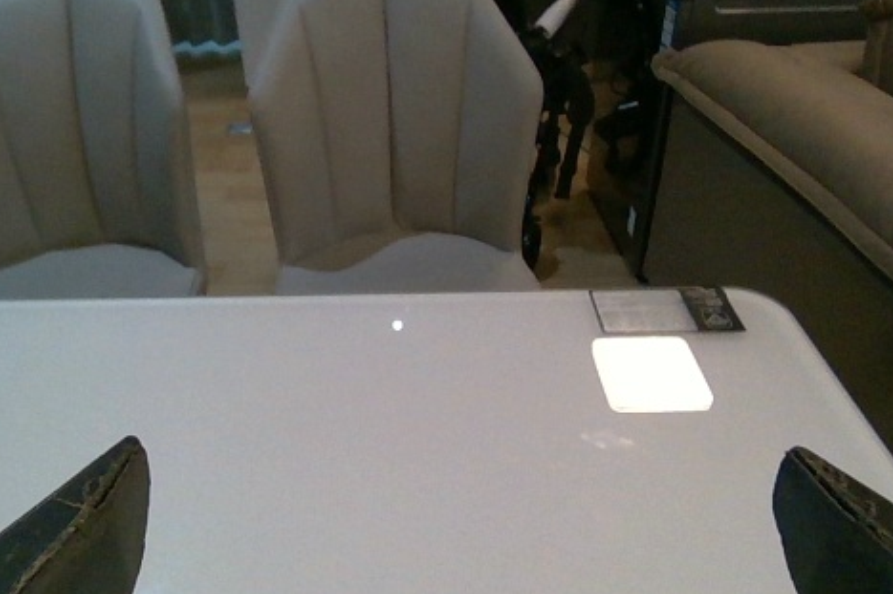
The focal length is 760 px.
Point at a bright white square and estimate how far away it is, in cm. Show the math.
Location: (651, 375)
Edges: (599, 374), (702, 374)
Size in the image = 702 - 599 = 103 px
Physical size: about 9.3 cm
Depth = focal length * physical size / size in the image = 760 * 9.3 / 103 = 68.6 cm
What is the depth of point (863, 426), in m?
0.626
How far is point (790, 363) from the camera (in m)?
0.697
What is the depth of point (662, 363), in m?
0.698
